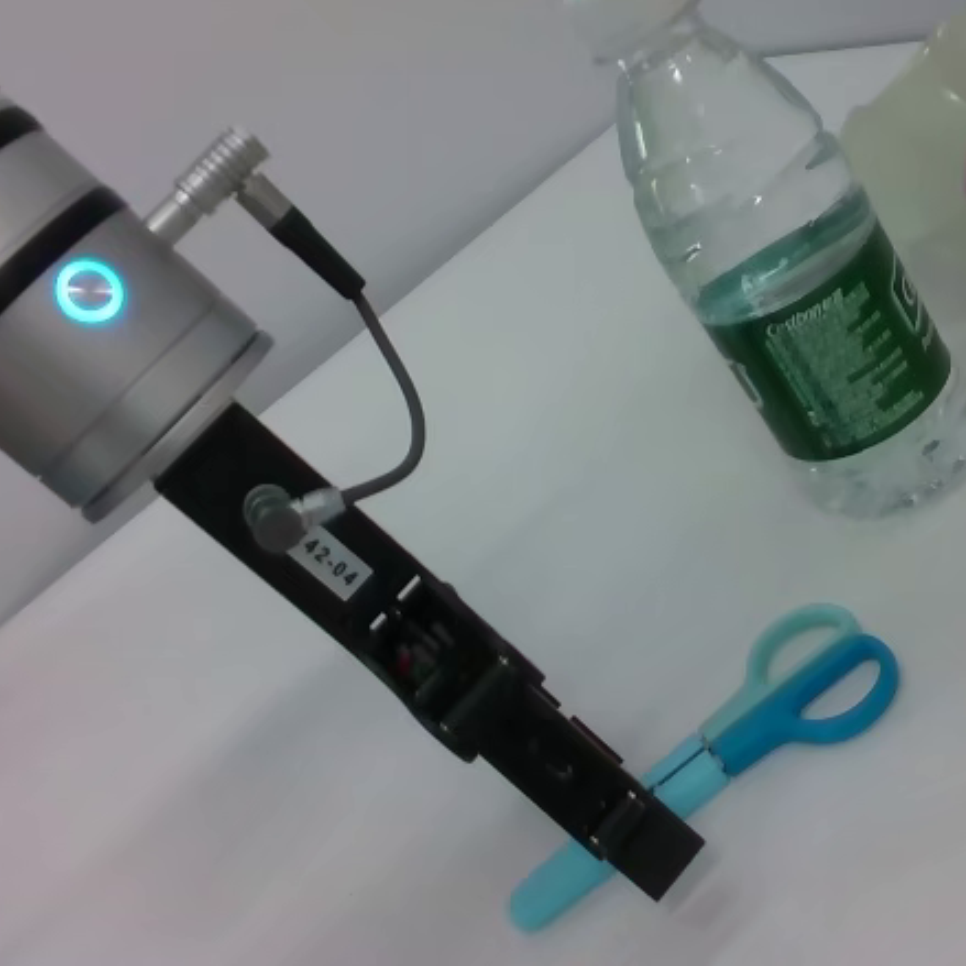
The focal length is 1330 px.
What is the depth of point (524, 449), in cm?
59.1
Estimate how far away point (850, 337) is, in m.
0.372
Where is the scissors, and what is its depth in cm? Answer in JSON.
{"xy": [758, 718], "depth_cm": 35.8}
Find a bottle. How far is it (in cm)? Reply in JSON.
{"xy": [758, 218], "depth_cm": 35.7}
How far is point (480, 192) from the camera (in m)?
0.904
